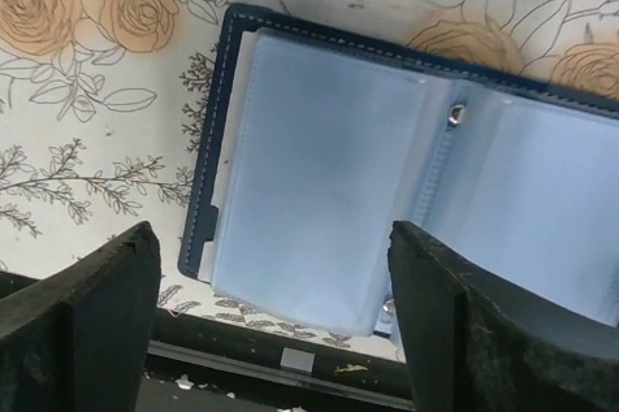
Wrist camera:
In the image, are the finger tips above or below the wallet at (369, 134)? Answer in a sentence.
In the image, the finger tips are below the wallet at (369, 134).

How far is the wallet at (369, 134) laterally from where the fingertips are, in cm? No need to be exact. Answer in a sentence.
With respect to the gripper tips, the lateral displacement of the wallet at (369, 134) is 3 cm to the right.

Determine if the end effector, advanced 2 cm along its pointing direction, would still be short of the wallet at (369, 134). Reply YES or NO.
YES

